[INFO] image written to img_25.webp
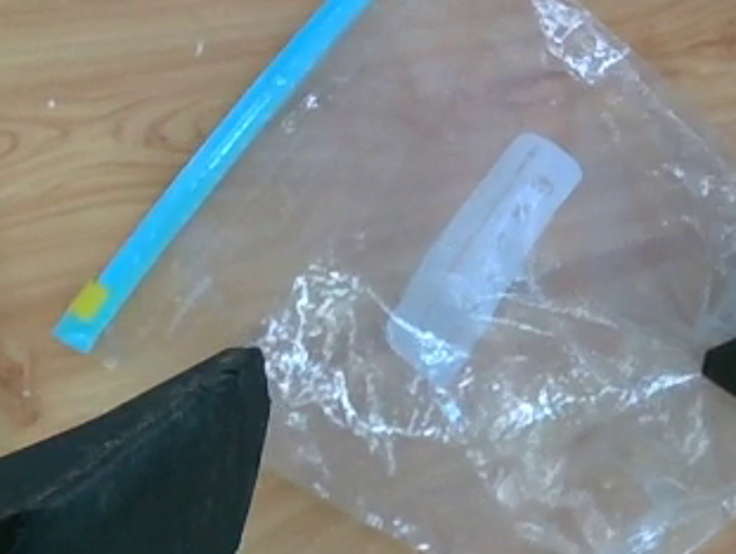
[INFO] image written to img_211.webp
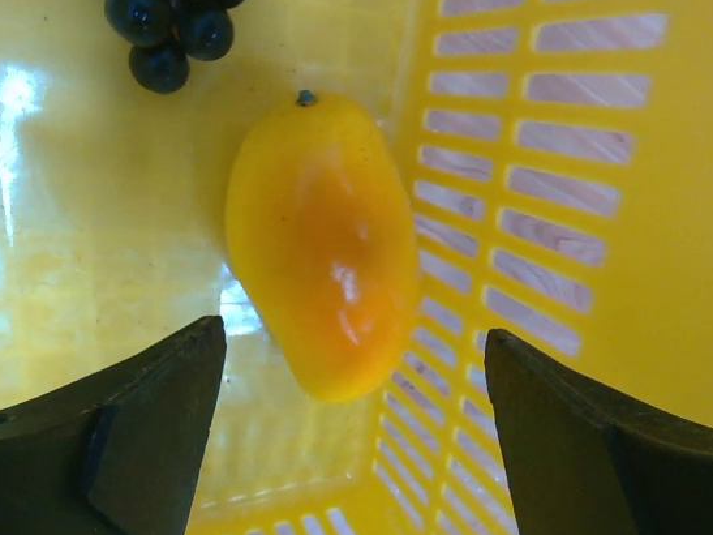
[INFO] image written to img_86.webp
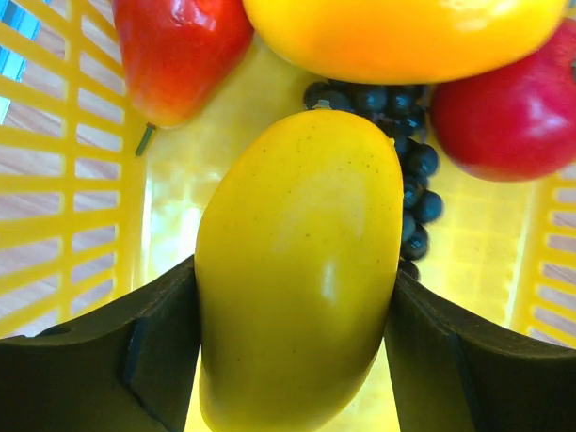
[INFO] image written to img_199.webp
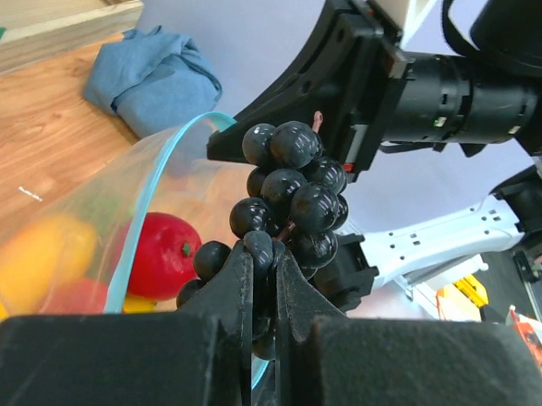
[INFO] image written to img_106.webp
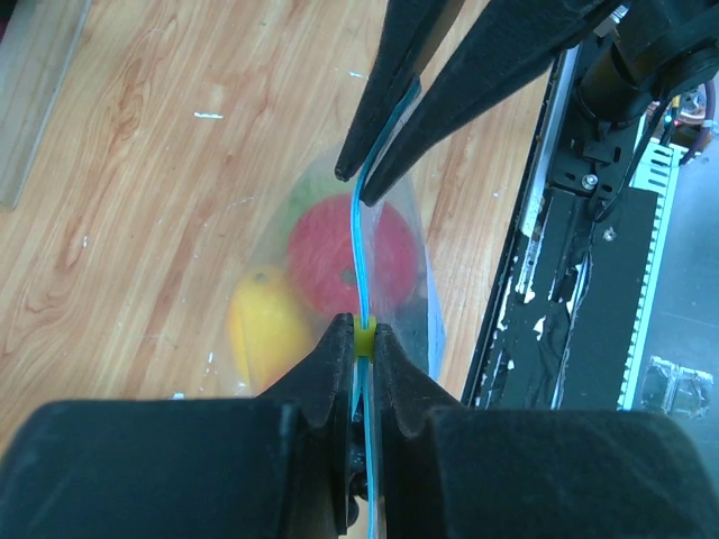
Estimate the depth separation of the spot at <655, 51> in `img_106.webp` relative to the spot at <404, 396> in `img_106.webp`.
21.3 cm
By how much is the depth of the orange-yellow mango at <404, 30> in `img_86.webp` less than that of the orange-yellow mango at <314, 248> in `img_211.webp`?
4.0 cm
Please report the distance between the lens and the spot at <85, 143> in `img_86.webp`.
17.1 cm
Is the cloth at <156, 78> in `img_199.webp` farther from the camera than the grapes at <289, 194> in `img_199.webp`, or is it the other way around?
The cloth
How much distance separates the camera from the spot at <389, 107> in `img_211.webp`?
21.5 cm
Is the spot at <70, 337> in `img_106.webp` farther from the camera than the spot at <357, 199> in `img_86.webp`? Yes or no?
Yes
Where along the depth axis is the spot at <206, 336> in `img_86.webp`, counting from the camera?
11.6 cm
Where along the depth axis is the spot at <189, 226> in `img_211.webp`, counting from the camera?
19.5 cm
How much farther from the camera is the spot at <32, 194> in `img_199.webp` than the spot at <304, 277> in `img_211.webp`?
21.9 cm
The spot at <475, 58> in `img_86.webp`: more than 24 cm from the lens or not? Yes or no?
No
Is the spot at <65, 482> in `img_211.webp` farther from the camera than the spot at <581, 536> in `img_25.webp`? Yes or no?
No
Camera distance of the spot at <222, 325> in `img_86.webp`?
10.7 cm
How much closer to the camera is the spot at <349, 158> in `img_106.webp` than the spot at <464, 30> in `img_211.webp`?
6.0 cm
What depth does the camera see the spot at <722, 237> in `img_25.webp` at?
43.0 cm
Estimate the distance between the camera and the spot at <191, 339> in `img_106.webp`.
36.9 cm
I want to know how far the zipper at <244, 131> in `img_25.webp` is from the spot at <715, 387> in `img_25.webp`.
24.0 cm
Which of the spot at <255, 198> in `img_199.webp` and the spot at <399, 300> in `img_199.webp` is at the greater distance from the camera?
The spot at <399, 300> in `img_199.webp`
